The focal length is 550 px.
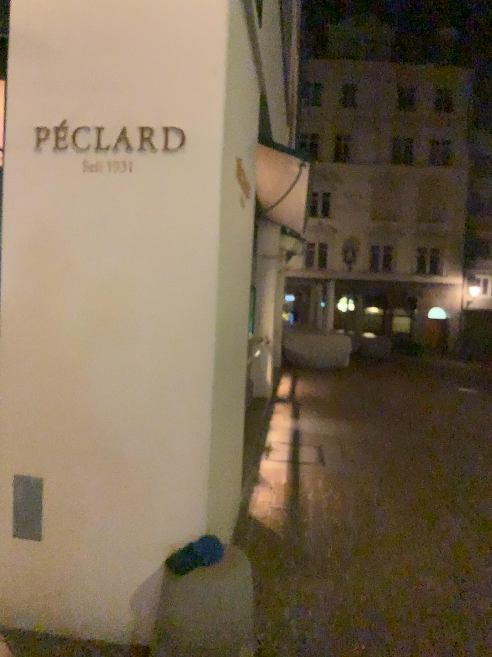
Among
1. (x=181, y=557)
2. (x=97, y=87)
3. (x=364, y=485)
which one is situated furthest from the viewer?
(x=364, y=485)

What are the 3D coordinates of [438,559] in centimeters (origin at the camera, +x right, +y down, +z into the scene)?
(125, 153, 358)

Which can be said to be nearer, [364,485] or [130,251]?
[130,251]

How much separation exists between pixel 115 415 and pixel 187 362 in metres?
0.41

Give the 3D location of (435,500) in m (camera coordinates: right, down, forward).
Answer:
(1.60, 1.50, 4.64)

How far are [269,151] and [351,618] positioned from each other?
3.00m

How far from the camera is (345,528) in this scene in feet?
12.7

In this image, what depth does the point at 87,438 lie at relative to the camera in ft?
8.13

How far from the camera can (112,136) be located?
2.41m

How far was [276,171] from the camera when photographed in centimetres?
420

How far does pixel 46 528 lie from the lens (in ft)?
8.30

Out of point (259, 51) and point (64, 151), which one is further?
point (259, 51)

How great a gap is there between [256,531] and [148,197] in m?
2.39

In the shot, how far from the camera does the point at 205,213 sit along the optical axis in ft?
7.71

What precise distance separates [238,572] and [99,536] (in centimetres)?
65

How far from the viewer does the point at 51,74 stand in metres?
2.45

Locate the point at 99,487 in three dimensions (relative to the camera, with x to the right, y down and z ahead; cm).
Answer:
(-65, 74, 248)

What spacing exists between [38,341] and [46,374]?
0.15 metres

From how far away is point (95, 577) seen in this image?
250 centimetres

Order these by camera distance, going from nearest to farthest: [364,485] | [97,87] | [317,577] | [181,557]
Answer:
[181,557] < [97,87] < [317,577] < [364,485]

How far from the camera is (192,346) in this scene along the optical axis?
94.6 inches

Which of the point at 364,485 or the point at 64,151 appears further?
the point at 364,485

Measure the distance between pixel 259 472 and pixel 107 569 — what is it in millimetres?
2451
